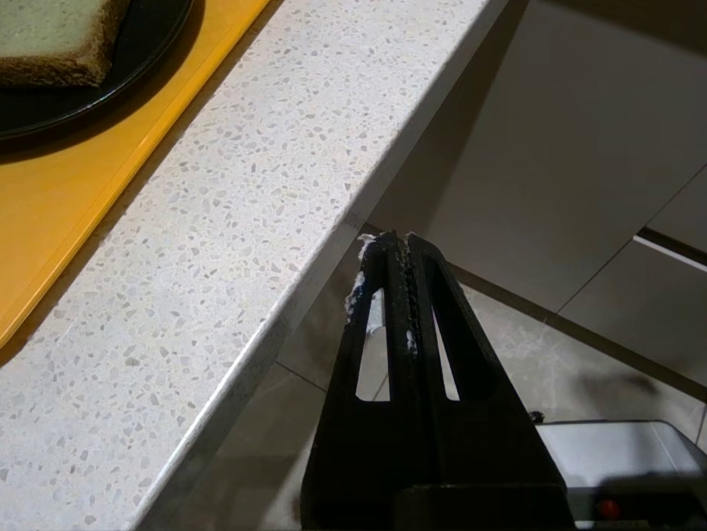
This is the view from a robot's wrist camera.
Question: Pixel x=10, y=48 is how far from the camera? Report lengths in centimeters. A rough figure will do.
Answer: Approx. 24cm.

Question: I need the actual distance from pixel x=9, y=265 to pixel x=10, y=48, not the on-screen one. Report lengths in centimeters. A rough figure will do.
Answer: Approx. 11cm.

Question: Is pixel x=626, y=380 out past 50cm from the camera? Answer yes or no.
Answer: Yes.

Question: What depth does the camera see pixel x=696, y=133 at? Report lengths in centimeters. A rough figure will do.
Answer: Approx. 53cm.

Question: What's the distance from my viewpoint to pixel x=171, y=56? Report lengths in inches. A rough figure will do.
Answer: Approx. 11in.

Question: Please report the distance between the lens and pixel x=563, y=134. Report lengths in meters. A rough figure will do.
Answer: Approx. 0.62m.

